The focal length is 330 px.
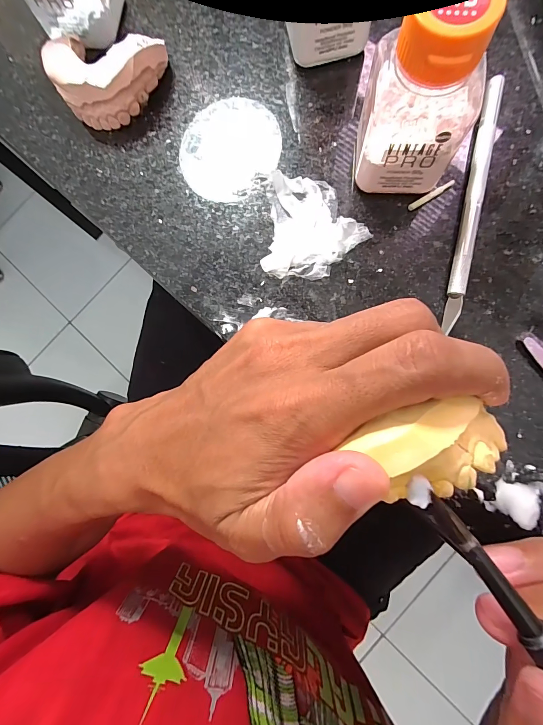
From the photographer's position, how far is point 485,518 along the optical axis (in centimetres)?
15.1

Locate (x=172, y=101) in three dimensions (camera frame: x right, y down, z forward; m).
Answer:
(-0.056, -0.149, 0.189)

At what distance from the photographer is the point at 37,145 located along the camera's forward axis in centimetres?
19.2

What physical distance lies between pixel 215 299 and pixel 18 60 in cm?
19.4

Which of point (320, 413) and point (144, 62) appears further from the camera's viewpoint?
point (144, 62)

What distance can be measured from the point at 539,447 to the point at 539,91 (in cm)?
18.2

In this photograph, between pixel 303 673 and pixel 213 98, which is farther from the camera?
pixel 303 673

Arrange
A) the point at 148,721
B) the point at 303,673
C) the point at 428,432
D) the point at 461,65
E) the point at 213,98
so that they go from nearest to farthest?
1. the point at 428,432
2. the point at 461,65
3. the point at 148,721
4. the point at 213,98
5. the point at 303,673

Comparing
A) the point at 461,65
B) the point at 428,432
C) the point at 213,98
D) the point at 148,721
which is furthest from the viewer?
the point at 213,98

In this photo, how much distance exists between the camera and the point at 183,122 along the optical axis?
187 millimetres

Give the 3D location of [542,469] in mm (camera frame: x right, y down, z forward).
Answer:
(124, 49, 152)

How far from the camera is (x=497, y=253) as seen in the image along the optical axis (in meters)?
0.165

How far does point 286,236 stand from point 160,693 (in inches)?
9.65

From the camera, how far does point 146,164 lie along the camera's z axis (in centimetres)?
18.6

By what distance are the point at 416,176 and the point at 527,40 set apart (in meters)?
0.111

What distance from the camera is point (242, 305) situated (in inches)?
6.80

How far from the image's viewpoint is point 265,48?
188mm

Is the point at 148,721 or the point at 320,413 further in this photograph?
the point at 148,721

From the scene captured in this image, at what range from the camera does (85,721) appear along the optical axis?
5.89 inches

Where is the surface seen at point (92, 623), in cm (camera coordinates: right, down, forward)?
(-10.8, 15.7, 20.0)

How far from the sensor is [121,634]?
0.656ft

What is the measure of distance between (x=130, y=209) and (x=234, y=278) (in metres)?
0.071

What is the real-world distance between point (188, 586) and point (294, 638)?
0.090m
